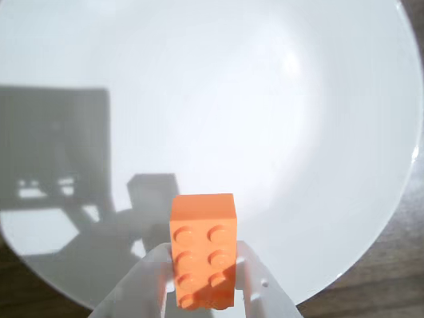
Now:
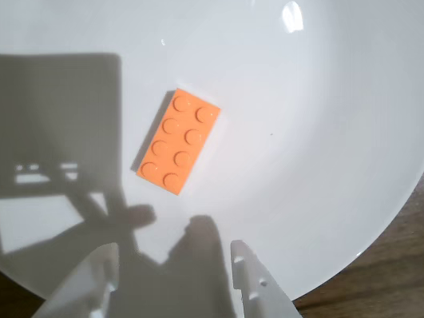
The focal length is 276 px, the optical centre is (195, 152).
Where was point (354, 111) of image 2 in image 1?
[342, 149]
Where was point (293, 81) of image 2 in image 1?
[292, 121]
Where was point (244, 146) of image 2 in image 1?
[249, 173]
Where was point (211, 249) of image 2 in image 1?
hidden
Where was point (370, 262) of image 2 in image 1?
[356, 283]
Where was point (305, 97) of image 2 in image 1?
[301, 135]
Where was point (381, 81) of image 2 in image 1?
[364, 126]
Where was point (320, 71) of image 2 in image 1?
[314, 114]
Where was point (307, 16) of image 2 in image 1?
[304, 69]
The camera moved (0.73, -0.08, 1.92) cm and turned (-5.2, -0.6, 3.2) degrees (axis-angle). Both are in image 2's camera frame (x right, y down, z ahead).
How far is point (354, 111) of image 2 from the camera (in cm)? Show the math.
In image 1: (342, 149)
Lens distortion: small
Corrected for the turn = (342, 149) rotated by (5.2, 0.6, -3.2) degrees = (346, 115)
Shift in x = 346 - 354 = -8 px, too small to triangulate
Depth by eye: about 10.6 cm
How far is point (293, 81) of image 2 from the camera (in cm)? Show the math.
In image 1: (292, 121)
Lens distortion: small
Corrected for the turn = (292, 121) rotated by (5.2, 0.6, -3.2) degrees = (294, 90)
Shift in y = 90 - 81 = 9 px, too small to triangulate
Depth by eye: about 11.4 cm
